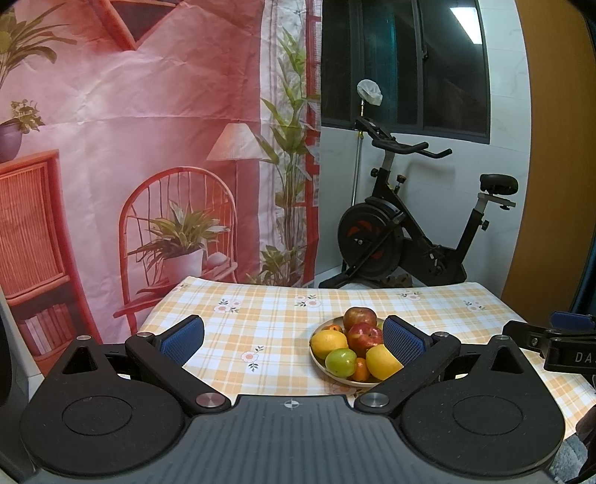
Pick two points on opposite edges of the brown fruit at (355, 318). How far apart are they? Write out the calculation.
Actual span ≈ 6.5 cm
Endpoints: (343, 321), (376, 314)
Span in the image = sqrt((376 - 343)^2 + (321 - 314)^2) = 34 px
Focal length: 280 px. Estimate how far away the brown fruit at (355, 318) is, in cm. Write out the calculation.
Depth = focal length * actual span / span in the image = 280 * 6.5 / 34 = 53.5 cm
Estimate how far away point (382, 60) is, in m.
1.669
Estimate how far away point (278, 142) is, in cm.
97.5
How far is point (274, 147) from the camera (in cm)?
96.8
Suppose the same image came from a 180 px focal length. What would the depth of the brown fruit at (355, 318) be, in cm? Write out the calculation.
Depth = focal length * actual span / span in the image = 180 * 6.5 / 34 = 34.4 cm
